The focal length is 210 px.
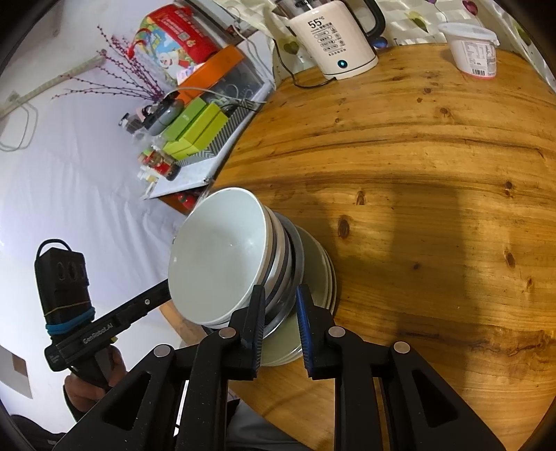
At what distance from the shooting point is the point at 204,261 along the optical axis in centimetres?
18.9

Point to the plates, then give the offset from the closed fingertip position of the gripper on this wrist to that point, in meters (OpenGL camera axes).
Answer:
(320, 278), offset (0.034, 0.002, -0.041)

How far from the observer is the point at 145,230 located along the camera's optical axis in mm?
1016

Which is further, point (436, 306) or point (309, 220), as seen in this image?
point (309, 220)

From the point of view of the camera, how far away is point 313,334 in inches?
3.06

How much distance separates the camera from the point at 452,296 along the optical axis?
122mm

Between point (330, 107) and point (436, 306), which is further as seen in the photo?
point (330, 107)

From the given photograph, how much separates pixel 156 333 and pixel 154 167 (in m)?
0.97

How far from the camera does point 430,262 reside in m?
0.14

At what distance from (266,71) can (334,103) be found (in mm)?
492

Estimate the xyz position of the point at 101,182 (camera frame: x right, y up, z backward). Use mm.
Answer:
(-893, 273, -790)

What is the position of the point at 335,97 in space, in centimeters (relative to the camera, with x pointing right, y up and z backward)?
(11.2, 26.6, -33.6)

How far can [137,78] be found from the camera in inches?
23.96

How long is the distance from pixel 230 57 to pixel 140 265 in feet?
3.57

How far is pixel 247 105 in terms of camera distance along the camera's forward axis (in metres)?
0.57

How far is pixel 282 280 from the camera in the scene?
0.14 metres

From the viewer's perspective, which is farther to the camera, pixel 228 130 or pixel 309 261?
pixel 228 130
